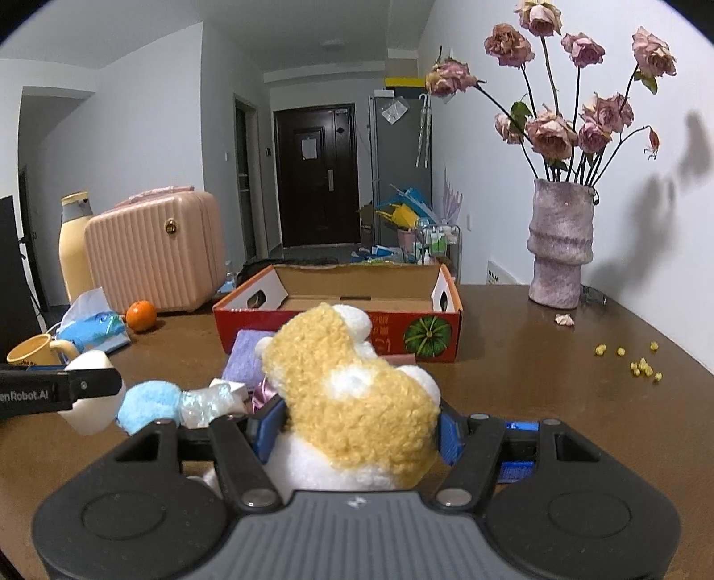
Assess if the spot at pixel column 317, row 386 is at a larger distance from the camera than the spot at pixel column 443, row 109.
no
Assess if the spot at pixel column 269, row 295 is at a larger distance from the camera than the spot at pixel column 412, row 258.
no
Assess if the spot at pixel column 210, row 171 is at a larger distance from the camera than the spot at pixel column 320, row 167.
no
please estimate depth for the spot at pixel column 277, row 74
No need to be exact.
3.6 m
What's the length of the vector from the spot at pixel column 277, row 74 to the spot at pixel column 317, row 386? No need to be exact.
5.0 m
